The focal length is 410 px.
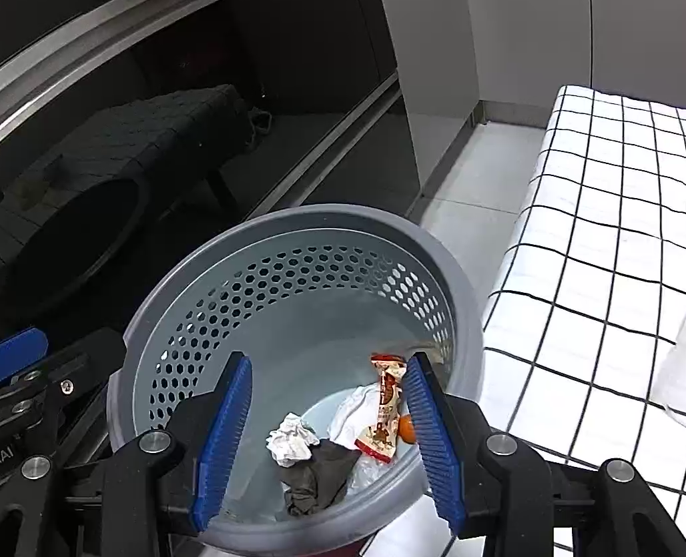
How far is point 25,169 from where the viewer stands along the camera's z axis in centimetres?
24.9

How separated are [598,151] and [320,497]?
1.493 ft

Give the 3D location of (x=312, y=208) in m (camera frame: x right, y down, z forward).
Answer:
(-0.025, -0.059, 0.341)

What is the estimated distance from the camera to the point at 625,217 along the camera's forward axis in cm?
27.6

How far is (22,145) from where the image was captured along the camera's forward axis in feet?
0.79

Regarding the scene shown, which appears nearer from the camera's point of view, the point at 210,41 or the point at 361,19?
the point at 210,41

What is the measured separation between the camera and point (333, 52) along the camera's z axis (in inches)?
20.70

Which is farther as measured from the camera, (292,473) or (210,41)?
(292,473)

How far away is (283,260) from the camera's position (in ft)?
1.21

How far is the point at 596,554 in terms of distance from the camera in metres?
0.05

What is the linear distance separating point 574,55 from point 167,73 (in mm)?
1030

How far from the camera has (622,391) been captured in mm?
194

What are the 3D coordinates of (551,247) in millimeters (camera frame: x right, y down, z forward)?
(154, -22, 274)

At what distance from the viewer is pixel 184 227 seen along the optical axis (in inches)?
16.16

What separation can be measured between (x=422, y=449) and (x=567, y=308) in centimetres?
19.1

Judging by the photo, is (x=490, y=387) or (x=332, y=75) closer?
(x=490, y=387)

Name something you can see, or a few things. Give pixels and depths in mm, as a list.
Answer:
- red snack wrapper (386,410): 415 mm
- checked white cloth (626,217): 276 mm
- grey perforated trash bin (219,250): 345 mm
- dark rag (316,477): 405 mm

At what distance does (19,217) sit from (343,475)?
0.40 meters
